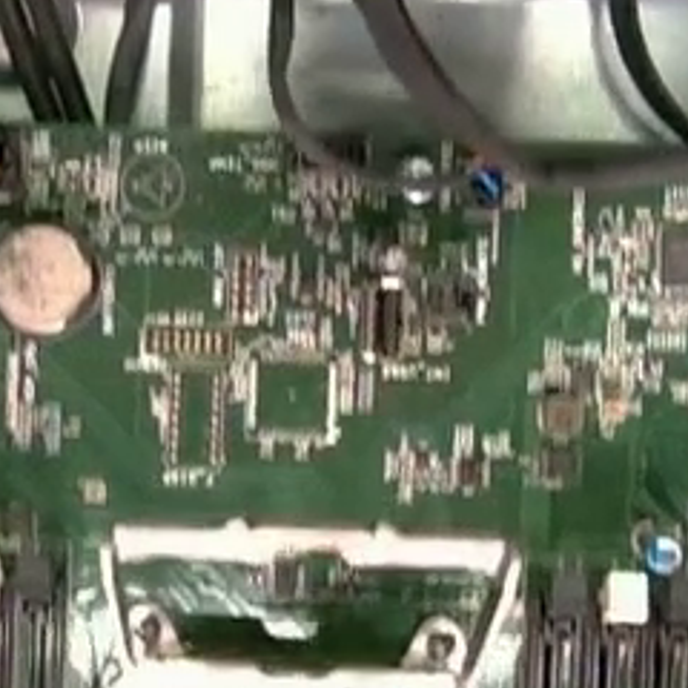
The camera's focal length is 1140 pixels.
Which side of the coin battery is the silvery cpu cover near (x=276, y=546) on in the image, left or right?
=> Right.
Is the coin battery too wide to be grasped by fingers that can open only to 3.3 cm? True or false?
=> False.
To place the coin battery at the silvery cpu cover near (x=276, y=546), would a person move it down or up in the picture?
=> Down.
